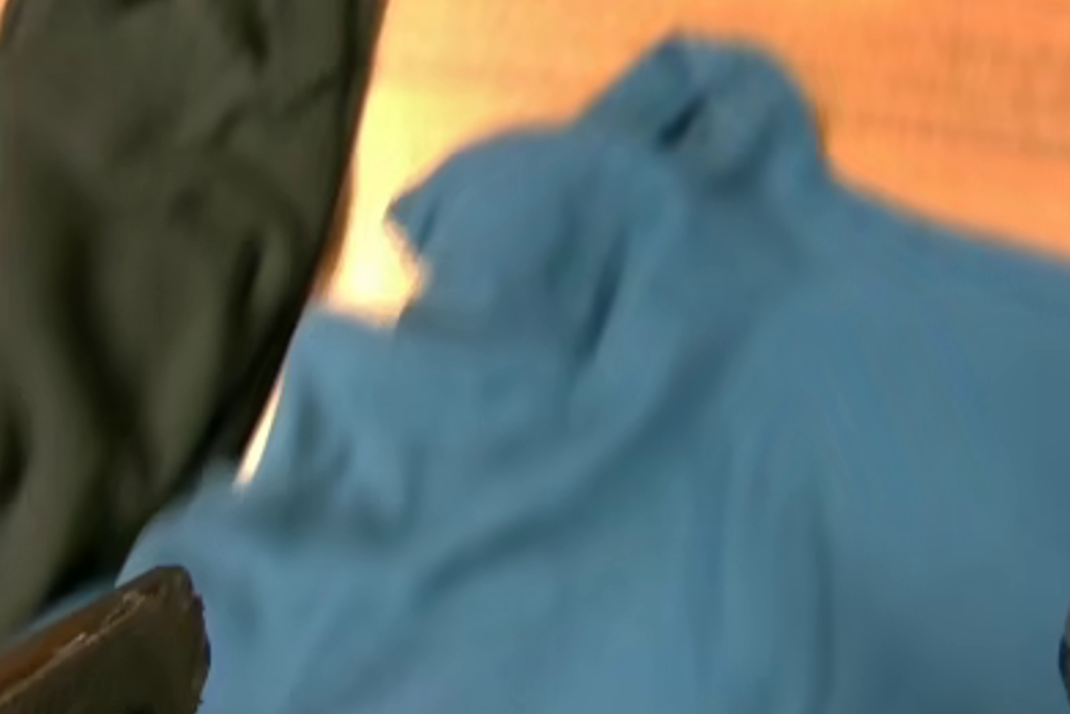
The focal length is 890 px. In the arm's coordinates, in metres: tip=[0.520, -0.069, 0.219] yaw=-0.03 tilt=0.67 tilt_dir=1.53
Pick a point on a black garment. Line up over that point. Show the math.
Black garment: pixel (181, 61)
Going straight down, the gripper lands at: (628, 529)
Offset right in the image ≈ -0.162 m
Offset up in the image ≈ 0.160 m
Image right, in the arm's axes = (cos(yaw), sin(yaw)) = (cos(-0.03), sin(-0.03)) = (1.000, -0.030)
Image up, in the arm's axes = (-sin(yaw), cos(yaw)) = (0.030, 1.000)
Move = offset right × image right + offset up × image up = -0.162 × (1.000, -0.030) + 0.160 × (0.030, 1.000) = (-0.157, 0.165) m
Target = tip + move = (0.520, -0.069) + (-0.157, 0.165) = (0.363, 0.096) m
Length of the move = √((-0.157)² + 0.165²) = 0.228 m
Lined up before the move (within 0.02 m)? 0.228 ≥ 0.02, so no
